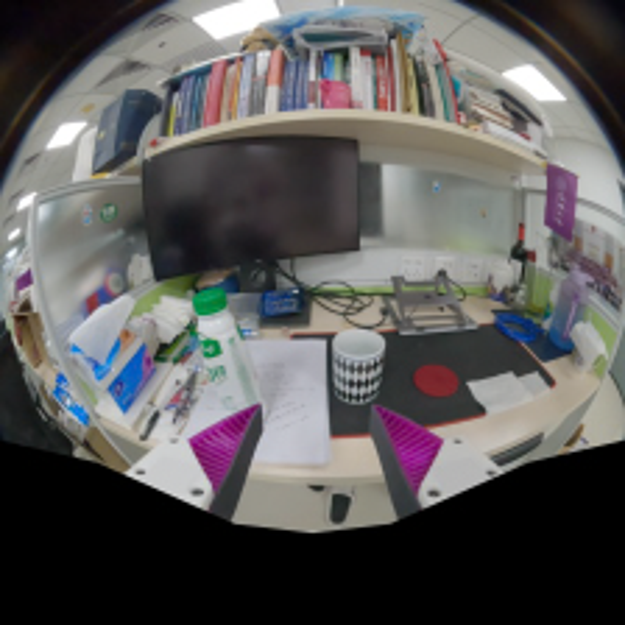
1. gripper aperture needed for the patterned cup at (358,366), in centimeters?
7.4
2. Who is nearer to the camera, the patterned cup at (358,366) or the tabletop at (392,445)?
tabletop
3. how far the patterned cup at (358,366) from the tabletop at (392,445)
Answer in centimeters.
23.6
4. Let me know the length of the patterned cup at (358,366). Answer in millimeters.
116
